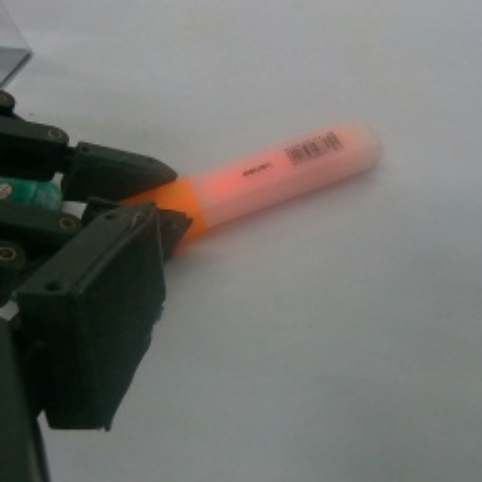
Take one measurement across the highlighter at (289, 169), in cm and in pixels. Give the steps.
Actual span ≈ 8.7 cm
Endpoints: (182, 211), (376, 136)
Span in pixels = sqrt((376 - 182)^2 + (211 - 136)^2) = 208 px
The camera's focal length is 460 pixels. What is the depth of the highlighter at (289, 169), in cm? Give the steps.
Depth = focal length * actual span / span in pixels = 460 * 8.7 / 208 = 19.2 cm
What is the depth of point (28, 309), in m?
0.07
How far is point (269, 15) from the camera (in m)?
0.28
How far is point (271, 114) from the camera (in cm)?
23.1
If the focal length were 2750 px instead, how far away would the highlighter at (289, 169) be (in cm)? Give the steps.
Depth = focal length * actual span / span in pixels = 2750 * 8.7 / 208 = 115.0 cm
